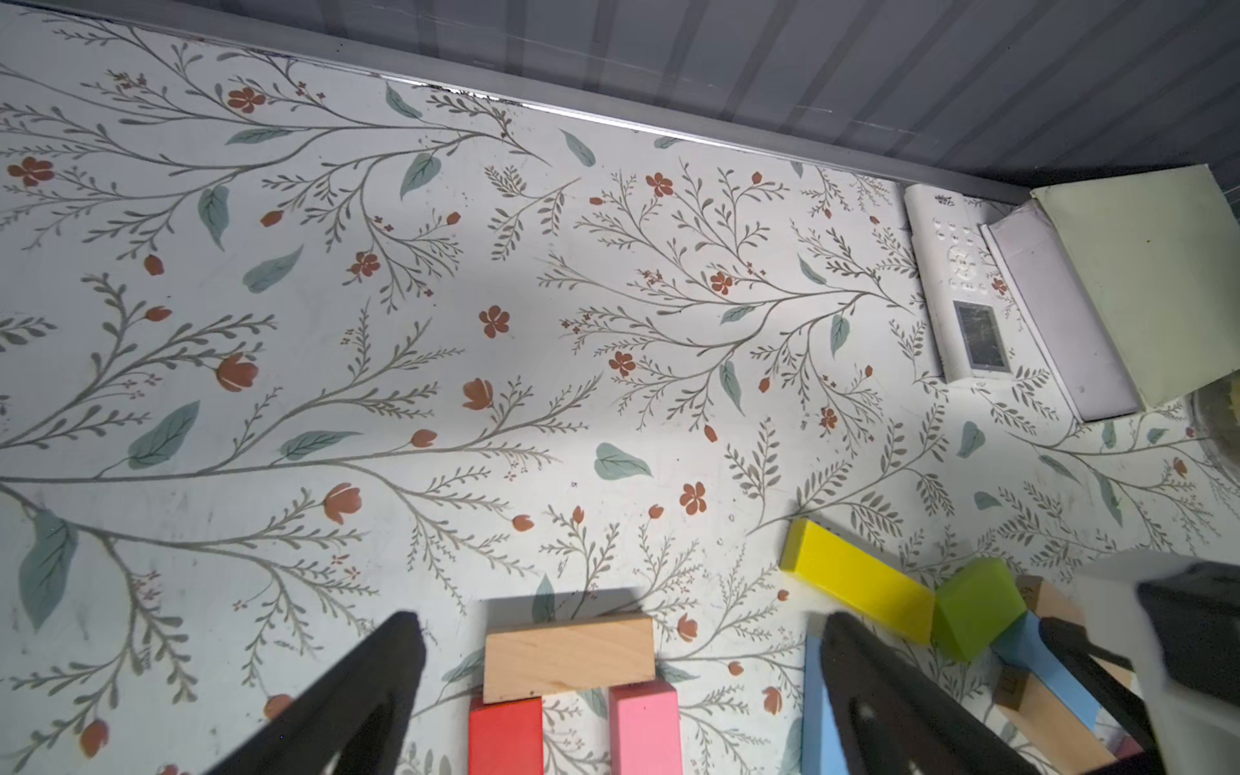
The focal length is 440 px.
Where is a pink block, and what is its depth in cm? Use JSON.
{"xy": [643, 706], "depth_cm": 19.2}
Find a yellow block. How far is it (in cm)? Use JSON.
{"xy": [824, 560], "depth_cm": 23.6}
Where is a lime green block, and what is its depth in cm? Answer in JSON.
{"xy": [979, 604], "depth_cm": 25.5}
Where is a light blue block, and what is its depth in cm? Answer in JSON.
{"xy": [1018, 647], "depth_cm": 25.5}
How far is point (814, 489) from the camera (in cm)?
26.3
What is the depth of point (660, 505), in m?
0.23
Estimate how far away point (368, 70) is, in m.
0.27
